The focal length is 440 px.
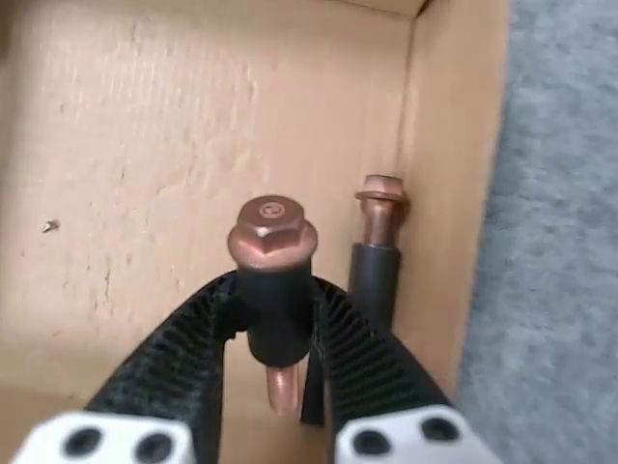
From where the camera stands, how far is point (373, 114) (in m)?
0.175

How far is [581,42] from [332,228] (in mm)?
129

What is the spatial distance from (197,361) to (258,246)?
2.8 centimetres

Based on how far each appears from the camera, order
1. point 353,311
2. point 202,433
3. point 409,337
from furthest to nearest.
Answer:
point 409,337 > point 353,311 > point 202,433

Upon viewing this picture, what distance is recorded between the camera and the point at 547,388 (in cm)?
17.7

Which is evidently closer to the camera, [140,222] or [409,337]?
[409,337]

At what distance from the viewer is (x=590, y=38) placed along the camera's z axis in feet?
0.593

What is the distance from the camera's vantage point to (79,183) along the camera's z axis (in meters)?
0.173

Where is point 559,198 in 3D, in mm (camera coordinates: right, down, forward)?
(104, -11, 179)

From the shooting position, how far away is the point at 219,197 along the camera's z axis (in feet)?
0.570

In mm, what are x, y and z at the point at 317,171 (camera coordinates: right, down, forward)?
(5, -22, 174)

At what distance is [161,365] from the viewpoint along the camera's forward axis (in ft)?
0.307

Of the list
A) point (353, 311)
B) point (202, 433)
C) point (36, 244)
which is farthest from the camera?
point (36, 244)

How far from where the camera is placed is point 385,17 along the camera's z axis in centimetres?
17.5

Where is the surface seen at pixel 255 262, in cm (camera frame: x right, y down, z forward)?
(-1.1, 0.9, 10.4)

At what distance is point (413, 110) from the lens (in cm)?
17.0

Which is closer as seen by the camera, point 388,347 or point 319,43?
point 388,347

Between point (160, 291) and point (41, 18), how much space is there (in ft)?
0.388

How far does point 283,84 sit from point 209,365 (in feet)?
0.391

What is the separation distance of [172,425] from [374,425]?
0.117ft

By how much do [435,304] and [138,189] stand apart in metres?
0.119

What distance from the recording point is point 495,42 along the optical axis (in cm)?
12.0
